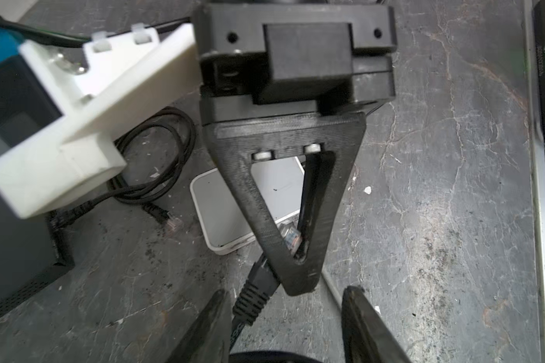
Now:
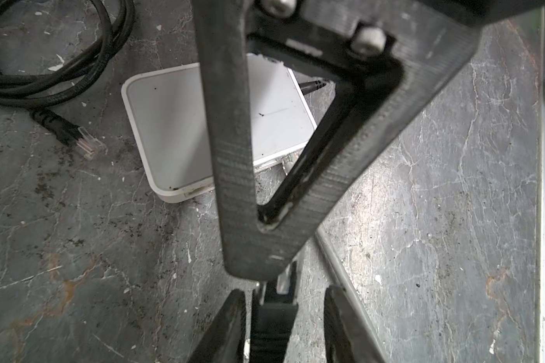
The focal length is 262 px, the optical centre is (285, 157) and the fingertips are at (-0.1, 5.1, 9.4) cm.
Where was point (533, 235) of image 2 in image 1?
[532, 267]
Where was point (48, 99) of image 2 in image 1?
[152, 196]
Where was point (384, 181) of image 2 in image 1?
[378, 228]
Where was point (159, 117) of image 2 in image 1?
[211, 199]
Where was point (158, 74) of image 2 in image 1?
[210, 173]
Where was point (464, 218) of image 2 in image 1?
[455, 254]
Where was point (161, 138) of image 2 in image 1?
[213, 213]
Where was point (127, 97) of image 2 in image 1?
[192, 189]
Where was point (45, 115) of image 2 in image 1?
[150, 207]
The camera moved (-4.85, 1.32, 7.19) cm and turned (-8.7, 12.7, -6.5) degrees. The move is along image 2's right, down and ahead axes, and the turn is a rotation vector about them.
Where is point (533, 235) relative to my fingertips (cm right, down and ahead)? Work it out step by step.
Match in image 1: (532, 267)
Lens distortion: small
Corrected for the turn = (532, 267) rotated by (8.7, -12.7, 6.5) degrees = (423, 229)
Shift in x = 423 - 533 = -110 px
Pixels from centre = 423 - 285 = 138 px
Depth = (focal length * move right - pixels from centre * move ahead) / shift = (262 * (-4.85) - 138 * 7.19) / (-110) = (-1270.7 - 992.22) / (-110) = -2262.92 / (-110) = 20.6 cm
Right of the camera ~ 19.6 cm
Down from the camera ~ 5.8 cm
Offset = (right, down, depth) - fingertips = (19.6, 5.8, 20.6) - (-0.1, 5.1, 9.4) = (19.7, 0.7, 11.2) cm
Between the fingers? no
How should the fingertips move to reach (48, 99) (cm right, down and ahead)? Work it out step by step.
Match in image 1: (152, 196)
Lens distortion: small, but non-square pixels can throw off triangulation
Estimated depth ~ 15.0 cm
Right of the camera ~ -13.6 cm
Down from the camera ~ -3.1 cm
Offset = (right, down, depth) - fingertips = (-13.6, -3.1, 15.0) - (-0.1, 5.1, 9.4) = (-13.5, -8.2, 5.6) cm
Between the fingers? no
